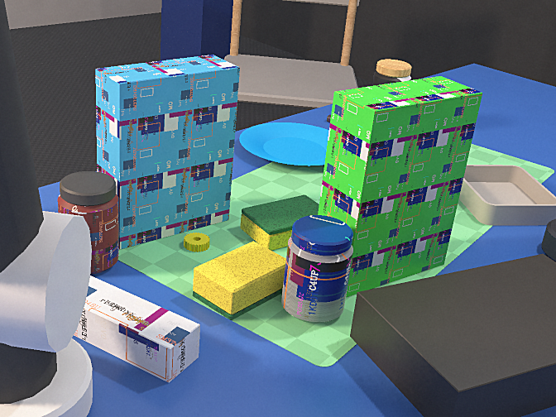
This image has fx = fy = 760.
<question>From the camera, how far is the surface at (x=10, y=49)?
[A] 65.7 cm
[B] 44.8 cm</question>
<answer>[B]</answer>
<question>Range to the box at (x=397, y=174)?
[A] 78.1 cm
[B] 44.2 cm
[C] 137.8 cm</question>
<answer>[A]</answer>
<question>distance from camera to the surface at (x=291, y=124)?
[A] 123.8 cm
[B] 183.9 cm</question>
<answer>[A]</answer>
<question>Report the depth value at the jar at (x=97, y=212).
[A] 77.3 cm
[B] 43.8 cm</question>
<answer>[A]</answer>
